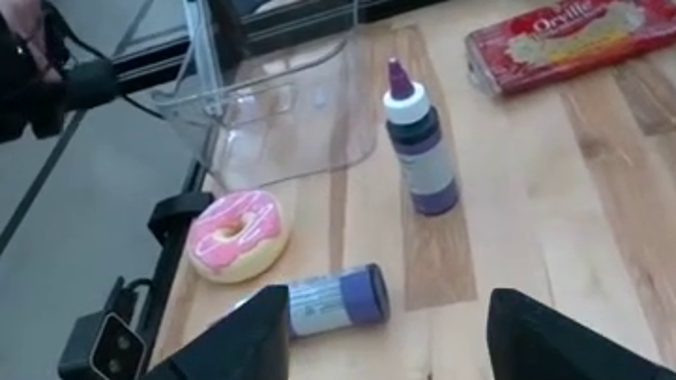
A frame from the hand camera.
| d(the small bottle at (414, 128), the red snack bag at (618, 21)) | 247 millimetres |
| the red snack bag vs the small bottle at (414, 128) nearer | the small bottle |
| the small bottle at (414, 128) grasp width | 33 millimetres |
